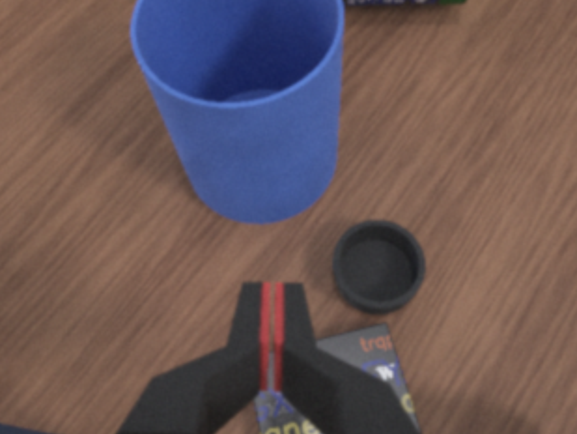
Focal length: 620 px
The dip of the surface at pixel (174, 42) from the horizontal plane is 90°.
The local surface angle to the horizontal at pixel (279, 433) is 0°.
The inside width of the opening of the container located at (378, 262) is 3.7 cm.
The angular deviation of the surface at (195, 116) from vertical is 0°.
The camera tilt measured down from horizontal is 67°.
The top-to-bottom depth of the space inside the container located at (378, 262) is 1.7 cm.
